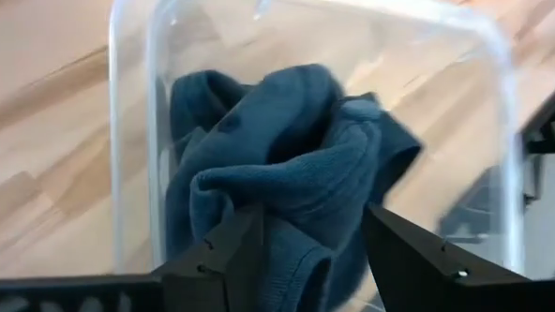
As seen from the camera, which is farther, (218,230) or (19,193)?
(19,193)

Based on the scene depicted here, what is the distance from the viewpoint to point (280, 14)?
27.1 centimetres

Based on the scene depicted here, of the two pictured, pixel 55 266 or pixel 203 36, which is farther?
pixel 203 36

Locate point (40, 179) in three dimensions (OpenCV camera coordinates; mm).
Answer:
(-159, 16, 208)

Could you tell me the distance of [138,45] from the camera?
0.754ft

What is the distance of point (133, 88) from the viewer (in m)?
0.228

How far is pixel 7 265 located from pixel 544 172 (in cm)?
230.7

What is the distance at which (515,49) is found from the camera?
15.32 inches

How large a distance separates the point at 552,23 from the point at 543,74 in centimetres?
7.6

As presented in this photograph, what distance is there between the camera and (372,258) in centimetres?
9.4

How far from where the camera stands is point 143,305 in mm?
36

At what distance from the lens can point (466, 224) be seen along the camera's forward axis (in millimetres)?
327

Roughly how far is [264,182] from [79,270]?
7.11 inches

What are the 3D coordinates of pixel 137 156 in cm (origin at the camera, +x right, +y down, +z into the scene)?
(-10.4, 0.0, 22.9)

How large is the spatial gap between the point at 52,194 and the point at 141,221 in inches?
2.32

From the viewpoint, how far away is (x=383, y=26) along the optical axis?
312mm

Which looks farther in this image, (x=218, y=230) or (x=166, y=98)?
(x=166, y=98)

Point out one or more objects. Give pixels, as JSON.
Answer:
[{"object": "dark blue knitted hat", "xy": [286, 141]}]
